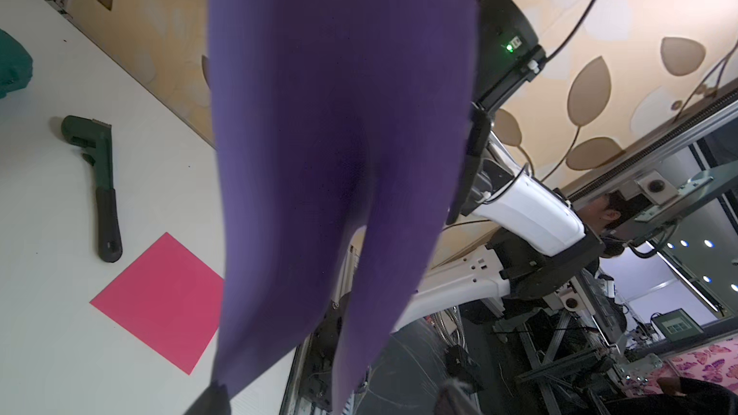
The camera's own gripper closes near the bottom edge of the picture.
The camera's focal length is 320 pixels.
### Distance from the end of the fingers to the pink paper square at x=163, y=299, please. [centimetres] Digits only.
42.0

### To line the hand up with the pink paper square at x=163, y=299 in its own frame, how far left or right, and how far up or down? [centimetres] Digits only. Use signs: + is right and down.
[-23.3, 20.2]

